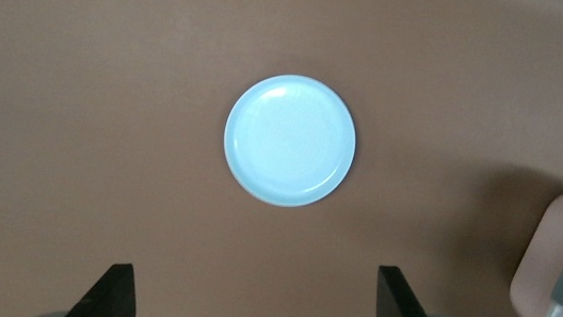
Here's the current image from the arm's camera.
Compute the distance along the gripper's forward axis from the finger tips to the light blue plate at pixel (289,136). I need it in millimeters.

Looks like 437 mm.

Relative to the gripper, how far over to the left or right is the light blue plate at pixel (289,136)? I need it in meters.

I'd say 0.02 m to the right.

